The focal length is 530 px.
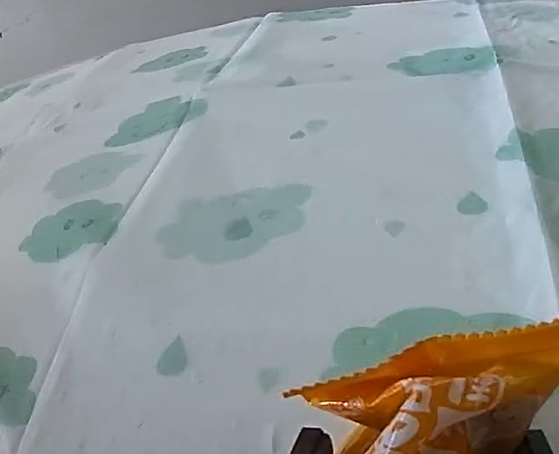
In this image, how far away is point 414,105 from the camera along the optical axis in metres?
0.256

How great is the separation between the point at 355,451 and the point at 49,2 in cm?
138.3

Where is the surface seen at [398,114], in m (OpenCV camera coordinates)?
(0.057, -0.056, 0.252)

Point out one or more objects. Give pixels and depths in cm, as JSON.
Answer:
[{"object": "orange snack packet", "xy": [456, 438], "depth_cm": 8.9}]

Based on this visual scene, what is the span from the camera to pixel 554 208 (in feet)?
0.578

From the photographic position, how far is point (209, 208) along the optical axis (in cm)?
23.0

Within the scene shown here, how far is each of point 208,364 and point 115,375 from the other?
36 millimetres

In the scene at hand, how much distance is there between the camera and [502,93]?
9.81 inches

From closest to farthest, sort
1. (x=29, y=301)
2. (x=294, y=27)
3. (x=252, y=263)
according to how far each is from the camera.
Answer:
1. (x=252, y=263)
2. (x=29, y=301)
3. (x=294, y=27)

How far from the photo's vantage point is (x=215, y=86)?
33.6cm

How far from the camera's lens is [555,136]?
0.211 m

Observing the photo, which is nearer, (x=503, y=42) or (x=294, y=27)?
(x=503, y=42)

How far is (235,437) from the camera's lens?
0.464 ft

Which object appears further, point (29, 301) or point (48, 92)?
point (48, 92)

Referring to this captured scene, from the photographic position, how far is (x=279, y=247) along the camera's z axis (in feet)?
0.648

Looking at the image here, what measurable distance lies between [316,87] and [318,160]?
3.04 inches

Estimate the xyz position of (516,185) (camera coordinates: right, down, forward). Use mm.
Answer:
(91, -18, 191)

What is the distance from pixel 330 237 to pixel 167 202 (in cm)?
8.8
